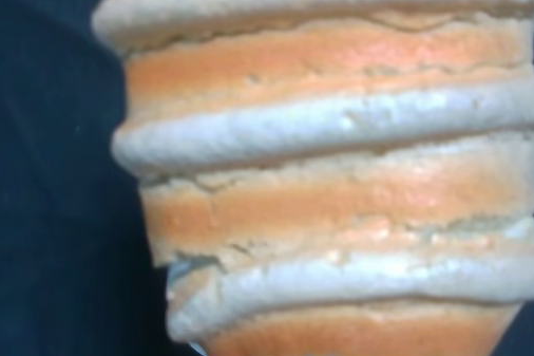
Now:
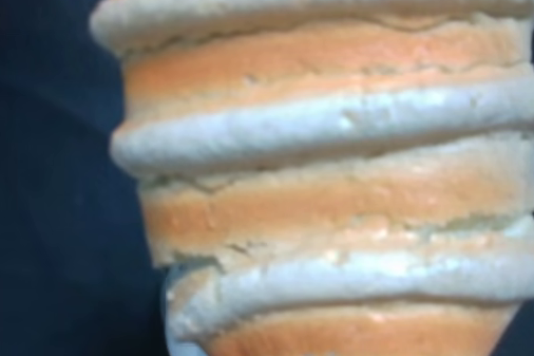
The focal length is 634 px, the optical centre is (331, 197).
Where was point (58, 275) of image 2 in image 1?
[53, 214]
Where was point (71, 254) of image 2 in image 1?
[67, 191]
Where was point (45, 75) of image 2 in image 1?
out of view
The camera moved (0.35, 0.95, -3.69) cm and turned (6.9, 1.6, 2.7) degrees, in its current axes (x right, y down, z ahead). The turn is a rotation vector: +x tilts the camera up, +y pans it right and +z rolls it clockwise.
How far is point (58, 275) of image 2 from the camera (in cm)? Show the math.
In image 1: (53, 214)
Lens distortion: small
Corrected for the turn = (53, 214) rotated by (-6.9, -1.6, -2.7) degrees = (31, 306)
Disparity in y = 306 - 275 = 31 px
Pixels from centre = 306 - 197 = 109 px
Depth = (focal length × move down - pixels from centre × move ahead) / disparity = (634 × 0.95 - 109 × (-3.69)) / 31 = (602.3 - (-402.21)) / 31 = 1004.51 / 31 = 32.4 cm
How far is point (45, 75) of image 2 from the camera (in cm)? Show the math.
In image 1: out of view, so can't triangulate
Estimated depth ≈ 31.5 cm
